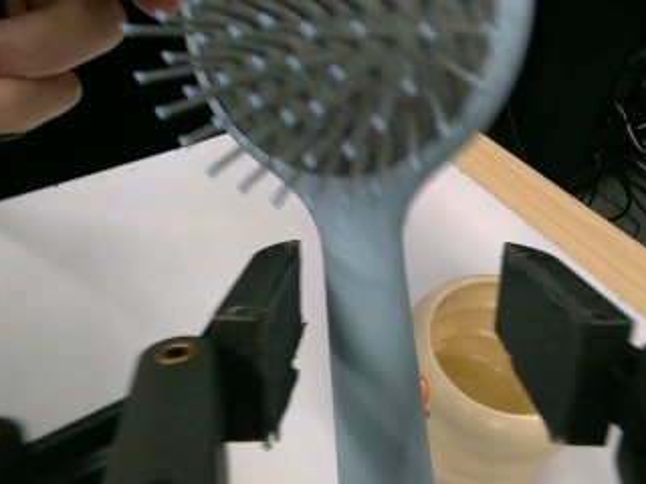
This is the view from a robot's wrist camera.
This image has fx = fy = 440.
* **camera depth of the wooden strip at 624,265:** 39.5 cm
* **camera depth of the brush handle at 368,303:** 9.0 cm
* **camera depth of the spot at 13,398:** 31.8 cm
* **camera depth of the spot at 57,192:** 46.4 cm
